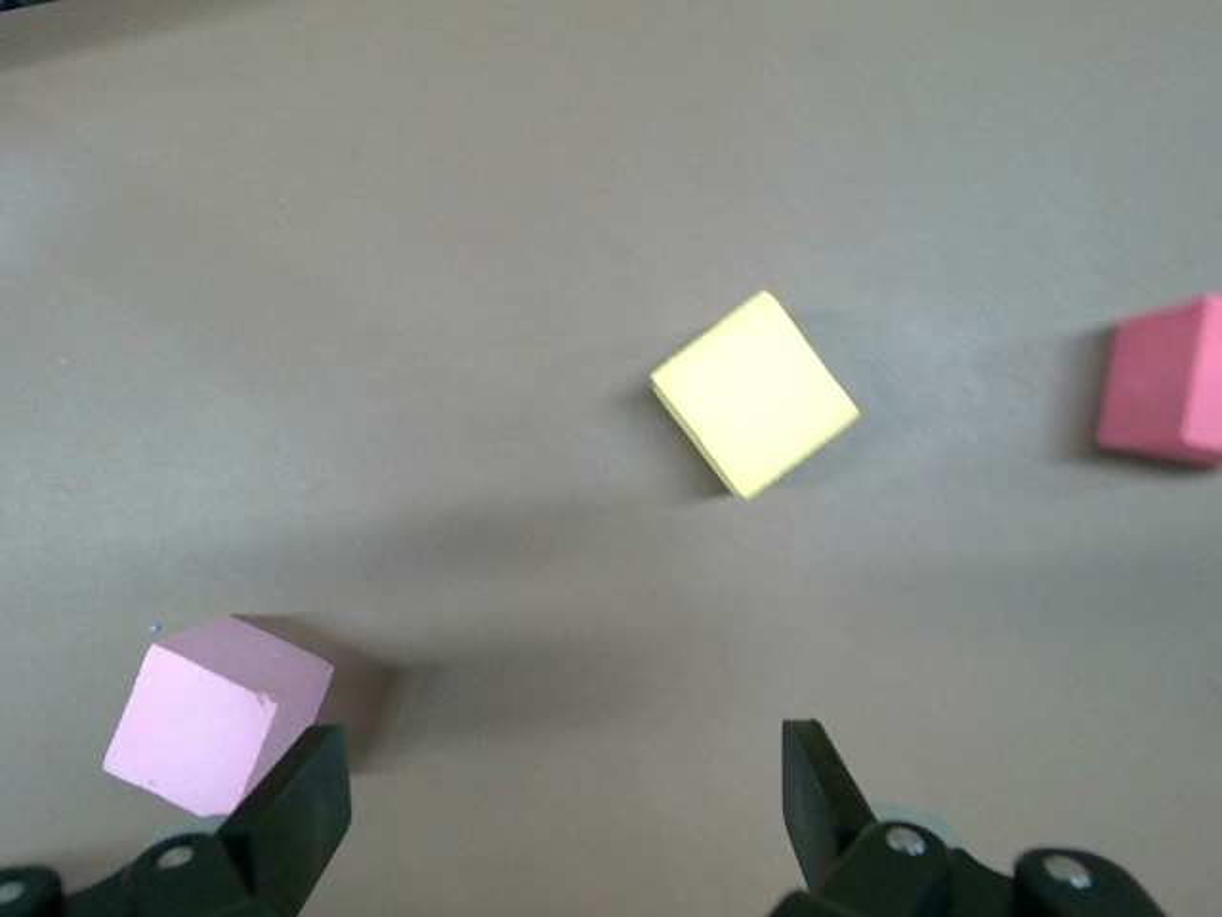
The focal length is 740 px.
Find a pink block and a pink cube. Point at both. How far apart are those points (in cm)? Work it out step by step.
Pink block: at (226, 696), depth ≈ 31.7 cm
Pink cube: at (1165, 373), depth ≈ 30.5 cm
Gap across the image ≈ 42.1 cm
Depth gap = 31.7 - 30.5 = 1.2 cm
Distance = √(gap across the image² + depth gap²) = √(42.1² + 1.2²) = 42.1 cm
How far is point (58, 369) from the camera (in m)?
0.384
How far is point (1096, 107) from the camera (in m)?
0.346
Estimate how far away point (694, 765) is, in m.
0.359
